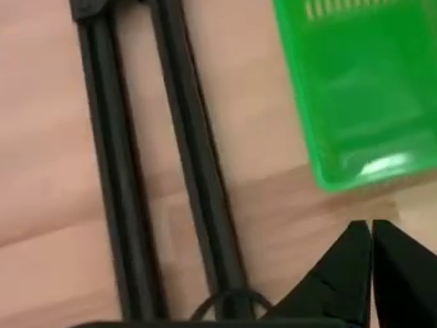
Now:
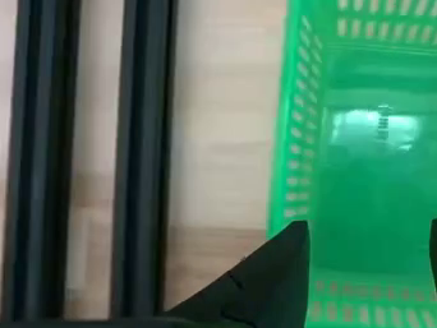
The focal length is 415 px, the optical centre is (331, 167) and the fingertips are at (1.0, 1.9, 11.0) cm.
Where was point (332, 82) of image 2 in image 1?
[317, 55]
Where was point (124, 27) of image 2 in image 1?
[162, 64]
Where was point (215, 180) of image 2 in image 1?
[252, 142]
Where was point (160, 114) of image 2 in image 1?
[202, 114]
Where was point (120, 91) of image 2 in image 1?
[171, 108]
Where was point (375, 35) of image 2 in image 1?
[333, 7]
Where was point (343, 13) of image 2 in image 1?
out of view
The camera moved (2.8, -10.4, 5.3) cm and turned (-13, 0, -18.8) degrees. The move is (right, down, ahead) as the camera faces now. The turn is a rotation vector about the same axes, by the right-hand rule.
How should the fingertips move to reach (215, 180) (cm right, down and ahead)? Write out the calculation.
In image 1: (252, 142)
Lens distortion: small
Without the rotation = (252, 142) rotated by (13, 0, 18.8) degrees = (277, 20)
Disparity in y = 20 - 180 = -160 px
Pixels from centre = 20 - 167 = -147 px
Depth = (focal length × move down - pixels from centre × move ahead) / disparity = (415 × (-10.4) - (-147) × 5.3) / (-160) = (-4316 - (-779.1)) / (-160) = -3536.9 / (-160) = 22.1 cm
Right of the camera = (x - centre x) × depth / focal length = (215 - 331) × 22.1 / 415 = -6.2 cm
Down from the camera = (y - centre y) × depth / focal length = (180 - 167) × 22.1 / 415 = 0.7 cm
Offset = (right, down, depth) - fingertips = (-6.2, 0.7, 22.1) - (1.0, 1.9, 11.0) = (-7.2, -1.2, 11.1) cm
Between the fingers? no
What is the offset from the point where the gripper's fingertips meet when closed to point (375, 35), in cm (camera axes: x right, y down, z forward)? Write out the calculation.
In image 1: (333, 7)
Lens distortion: small
Without the rotation = (333, 7) rotated by (13, 0, 18.8) degrees = (408, -101)
Disparity in y = -101 - 35 = -136 px
Pixels from centre = -101 - 167 = -268 px
Depth = (focal length × move down - pixels from centre × move ahead) / disparity = (415 × (-10.4) - (-268) × 5.3) / (-136) = (-4316 - (-1420.4)) / (-136) = -2895.6 / (-136) = 21.3 cm
Right of the camera = (x - centre x) × depth / focal length = (375 - 331) × 21.3 / 415 = 2.3 cm
Down from the camera = (y - centre y) × depth / focal length = (35 - 167) × 21.3 / 415 = -6.8 cm
Offset = (right, down, depth) - fingertips = (2.3, -6.8, 21.3) - (1.0, 1.9, 11.0) = (1.3, -8.7, 10.3) cm
Between the fingers? no
